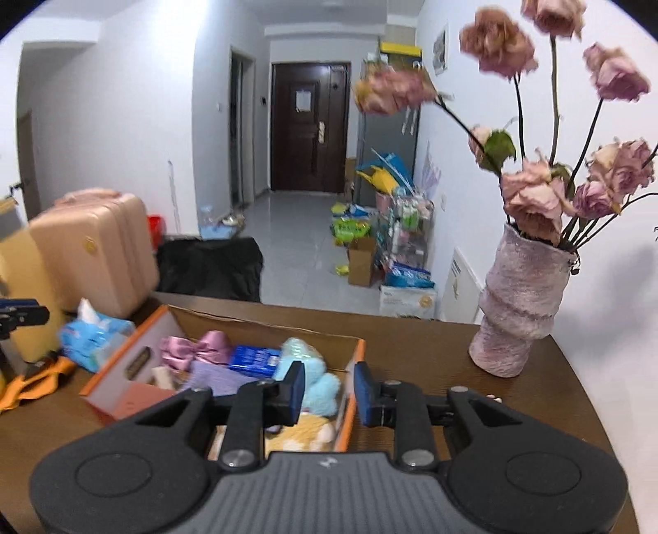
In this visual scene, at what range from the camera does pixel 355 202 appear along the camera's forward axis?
3059 mm

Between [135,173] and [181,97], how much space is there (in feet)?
3.02

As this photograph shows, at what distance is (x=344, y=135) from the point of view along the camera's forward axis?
163.79 inches

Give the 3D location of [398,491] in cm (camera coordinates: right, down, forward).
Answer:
(1.2, 3.5, 4.5)

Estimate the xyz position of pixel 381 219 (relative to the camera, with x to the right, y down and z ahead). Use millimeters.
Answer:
(432, -660, 2536)

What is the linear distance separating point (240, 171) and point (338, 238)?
1898mm

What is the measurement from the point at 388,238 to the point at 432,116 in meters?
1.03

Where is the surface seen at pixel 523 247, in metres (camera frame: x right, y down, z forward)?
(0.262, -0.067, 0.353)

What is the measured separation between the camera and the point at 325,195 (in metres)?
4.52

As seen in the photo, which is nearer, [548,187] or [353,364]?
[548,187]

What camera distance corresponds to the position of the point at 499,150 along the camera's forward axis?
261 mm

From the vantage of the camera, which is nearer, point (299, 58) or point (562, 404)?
point (562, 404)

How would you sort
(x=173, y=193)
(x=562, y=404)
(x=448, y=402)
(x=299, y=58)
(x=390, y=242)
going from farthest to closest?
1. (x=299, y=58)
2. (x=173, y=193)
3. (x=390, y=242)
4. (x=562, y=404)
5. (x=448, y=402)

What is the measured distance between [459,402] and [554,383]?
529 mm

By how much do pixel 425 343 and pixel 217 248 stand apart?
37.68 inches

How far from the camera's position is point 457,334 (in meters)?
0.56

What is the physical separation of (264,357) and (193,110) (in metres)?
2.73

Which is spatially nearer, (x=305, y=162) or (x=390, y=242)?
(x=390, y=242)

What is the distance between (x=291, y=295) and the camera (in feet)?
6.96

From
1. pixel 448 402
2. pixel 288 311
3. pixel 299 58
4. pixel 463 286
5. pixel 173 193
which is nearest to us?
pixel 448 402

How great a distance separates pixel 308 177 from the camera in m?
4.55

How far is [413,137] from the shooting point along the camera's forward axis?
99.77 inches

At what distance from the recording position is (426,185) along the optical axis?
2.10 metres
